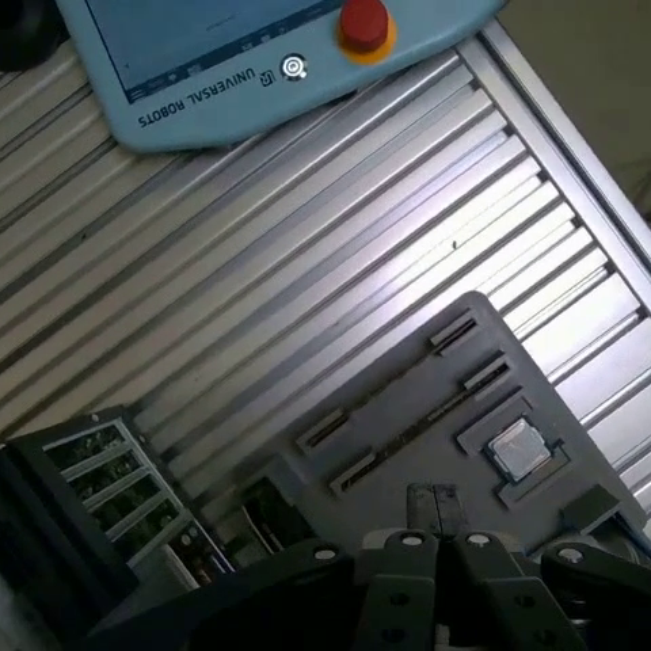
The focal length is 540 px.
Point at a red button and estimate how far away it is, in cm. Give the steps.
Position in the image: (373, 26)
Opposite edges: (341, 26), (387, 26)
Size in pixels = 387 − 341 = 46 px
Actual size ≈ 2.7 cm
Distance from the camera = focal length × actual size / size in pixels = 540 × 2.7 / 46 = 31.7 cm
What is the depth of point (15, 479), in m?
0.237
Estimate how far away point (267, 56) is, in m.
0.328
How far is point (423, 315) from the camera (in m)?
0.371
